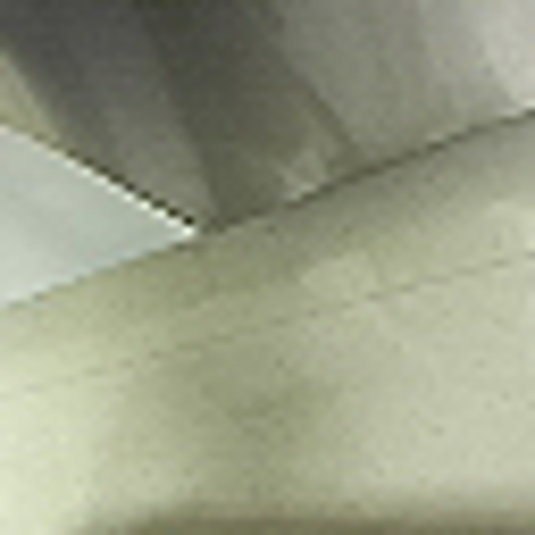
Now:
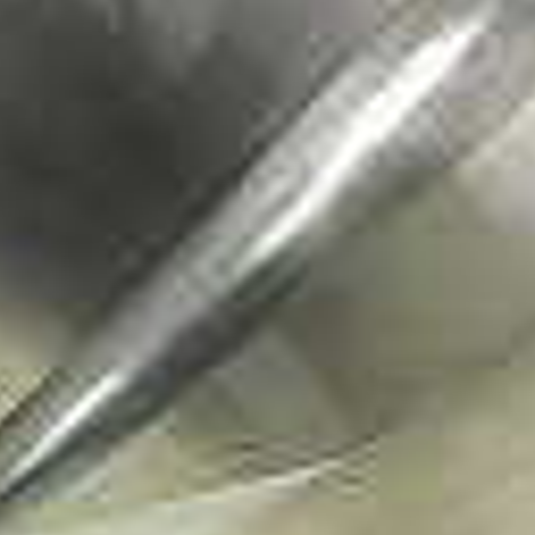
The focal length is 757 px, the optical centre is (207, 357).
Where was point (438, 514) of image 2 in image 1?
[269, 324]
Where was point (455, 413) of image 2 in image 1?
[321, 232]
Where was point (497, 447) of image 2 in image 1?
[345, 272]
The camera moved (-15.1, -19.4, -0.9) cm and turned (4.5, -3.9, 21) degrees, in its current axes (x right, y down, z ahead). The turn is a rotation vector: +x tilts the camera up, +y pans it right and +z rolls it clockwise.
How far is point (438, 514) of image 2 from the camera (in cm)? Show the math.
Match in image 1: (269, 324)
Lens distortion: small
Corrected for the turn = (269, 324) rotated by (-4.5, 3.9, -21) degrees = (315, 353)
Shift in y = 353 - 514 = -161 px
Pixels from centre = 353 - 357 = -4 px
Depth = (focal length · move down - pixels from centre · move ahead) / shift = (757 · (-19.4) - (-4) · (-0.9)) / (-161) = (-14685.8 - 3.6) / (-161) = -14689.4 / (-161) = 91.2 cm
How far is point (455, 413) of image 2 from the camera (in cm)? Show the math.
Match in image 1: (321, 232)
Lens distortion: small
Corrected for the turn = (321, 232) rotated by (-4.5, 3.9, -21) degrees = (330, 248)
Shift in y = 248 - 413 = -165 px
Pixels from centre = 248 - 357 = -109 px
Depth = (focal length · move down - pixels from centre · move ahead) / shift = (757 · (-19.4) - (-109) · (-0.9)) / (-165) = (-14685.8 - 98.1) / (-165) = -14783.9 / (-165) = 89.6 cm
